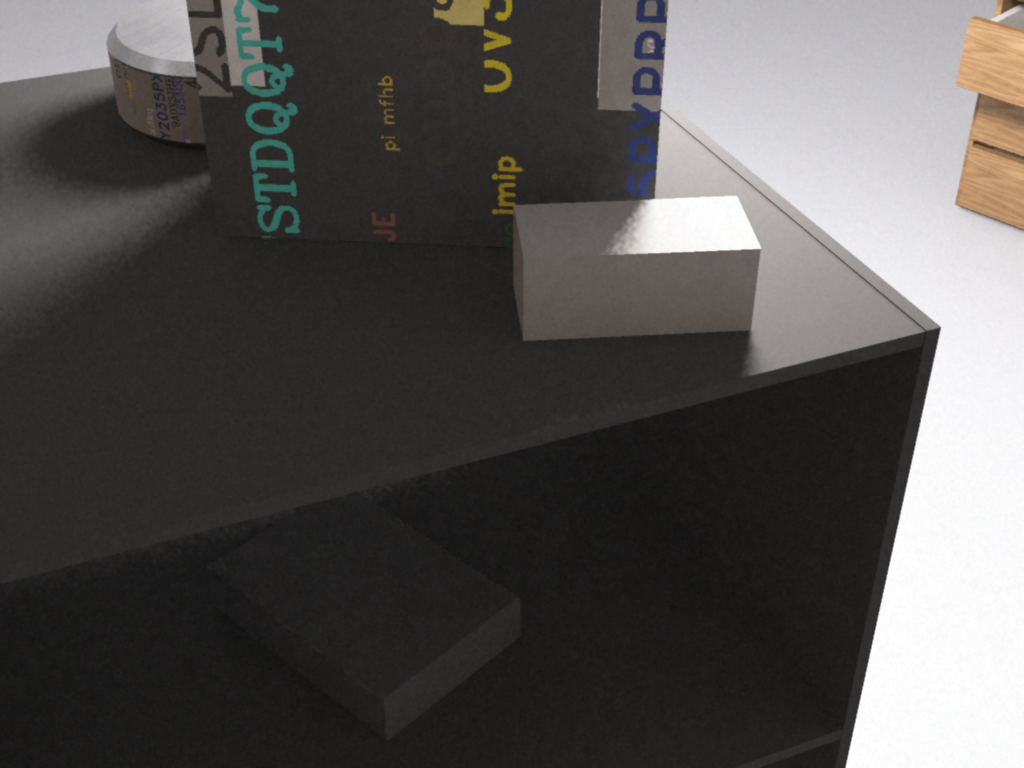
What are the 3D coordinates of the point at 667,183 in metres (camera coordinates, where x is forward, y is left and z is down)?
(0.500, -0.056, -0.072)

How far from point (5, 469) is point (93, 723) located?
0.194m

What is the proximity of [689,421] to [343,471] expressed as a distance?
254 mm

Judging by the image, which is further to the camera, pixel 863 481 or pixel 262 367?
pixel 863 481

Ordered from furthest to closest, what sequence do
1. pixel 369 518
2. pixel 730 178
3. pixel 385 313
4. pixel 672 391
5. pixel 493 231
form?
pixel 369 518, pixel 730 178, pixel 493 231, pixel 385 313, pixel 672 391

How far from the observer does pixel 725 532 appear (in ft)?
1.911

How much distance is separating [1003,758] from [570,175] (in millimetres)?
701

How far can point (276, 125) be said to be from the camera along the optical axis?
0.442m

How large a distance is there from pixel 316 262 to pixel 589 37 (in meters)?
0.114

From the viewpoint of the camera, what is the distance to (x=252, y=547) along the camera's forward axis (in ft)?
1.885

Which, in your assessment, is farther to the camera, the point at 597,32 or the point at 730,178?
the point at 730,178

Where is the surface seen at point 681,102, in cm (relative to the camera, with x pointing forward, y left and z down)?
(186.5, -22.7, -37.6)

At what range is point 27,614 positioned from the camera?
575 millimetres

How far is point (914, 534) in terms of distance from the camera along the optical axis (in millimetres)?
1162

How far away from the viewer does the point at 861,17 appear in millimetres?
2118

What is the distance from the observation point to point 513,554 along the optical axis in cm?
60.5

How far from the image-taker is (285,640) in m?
0.544

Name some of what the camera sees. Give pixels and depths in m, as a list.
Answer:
- block [634,268]: 0.406 m
